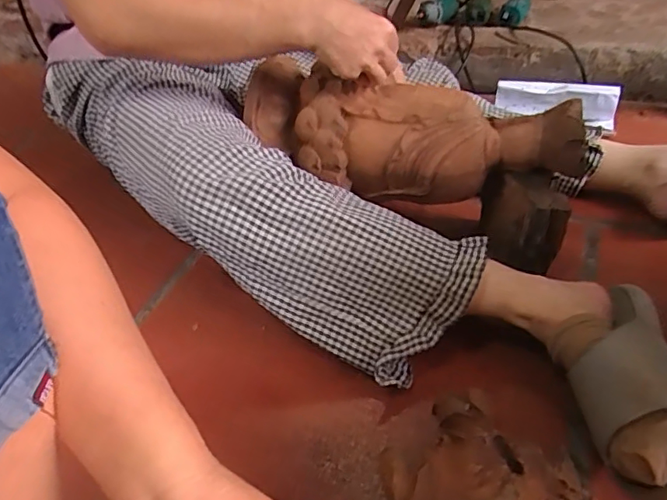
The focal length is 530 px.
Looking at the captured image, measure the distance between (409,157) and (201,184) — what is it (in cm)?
24.3

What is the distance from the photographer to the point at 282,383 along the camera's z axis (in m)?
0.58

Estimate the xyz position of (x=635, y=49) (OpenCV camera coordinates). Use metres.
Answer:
(0.557, -0.371, 0.969)

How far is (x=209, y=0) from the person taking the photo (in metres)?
0.54

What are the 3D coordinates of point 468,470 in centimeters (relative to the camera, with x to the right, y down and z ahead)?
(10.4, 17.0, 40.8)

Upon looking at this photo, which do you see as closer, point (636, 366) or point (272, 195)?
point (636, 366)

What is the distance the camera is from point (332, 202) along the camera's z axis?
53.5cm

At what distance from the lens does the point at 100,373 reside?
0.27m

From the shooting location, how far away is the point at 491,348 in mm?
586

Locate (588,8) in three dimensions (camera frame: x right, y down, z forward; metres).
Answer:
(0.630, -0.595, 1.299)

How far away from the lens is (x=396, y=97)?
61.3cm

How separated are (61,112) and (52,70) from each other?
5.5 cm

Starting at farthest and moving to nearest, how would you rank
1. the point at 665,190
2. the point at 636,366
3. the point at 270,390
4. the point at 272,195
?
the point at 665,190
the point at 270,390
the point at 272,195
the point at 636,366

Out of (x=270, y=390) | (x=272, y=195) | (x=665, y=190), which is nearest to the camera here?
(x=272, y=195)

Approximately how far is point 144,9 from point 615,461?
0.60 meters

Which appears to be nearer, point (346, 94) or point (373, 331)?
point (373, 331)

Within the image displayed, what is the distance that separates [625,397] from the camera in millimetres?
424

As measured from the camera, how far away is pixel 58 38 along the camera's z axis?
0.72 metres

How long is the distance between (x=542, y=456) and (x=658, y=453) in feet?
0.27

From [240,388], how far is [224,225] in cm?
18.7

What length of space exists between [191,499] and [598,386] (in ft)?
1.16

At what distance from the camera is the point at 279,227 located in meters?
0.53

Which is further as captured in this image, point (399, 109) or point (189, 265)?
point (189, 265)
